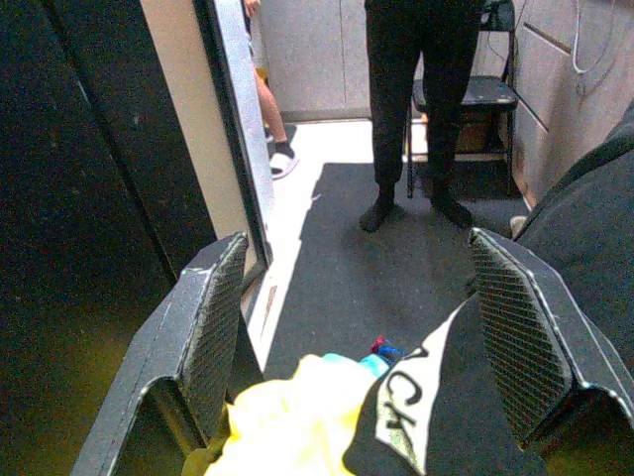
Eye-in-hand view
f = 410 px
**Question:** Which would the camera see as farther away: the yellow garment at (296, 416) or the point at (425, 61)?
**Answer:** the point at (425, 61)

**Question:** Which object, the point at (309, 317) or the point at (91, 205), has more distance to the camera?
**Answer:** the point at (309, 317)

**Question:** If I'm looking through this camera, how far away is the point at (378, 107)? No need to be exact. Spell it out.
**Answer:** one hundred thirty centimetres

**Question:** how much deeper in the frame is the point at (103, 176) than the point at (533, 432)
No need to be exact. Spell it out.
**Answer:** eighteen centimetres

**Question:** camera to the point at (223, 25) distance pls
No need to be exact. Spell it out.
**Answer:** one hundred centimetres

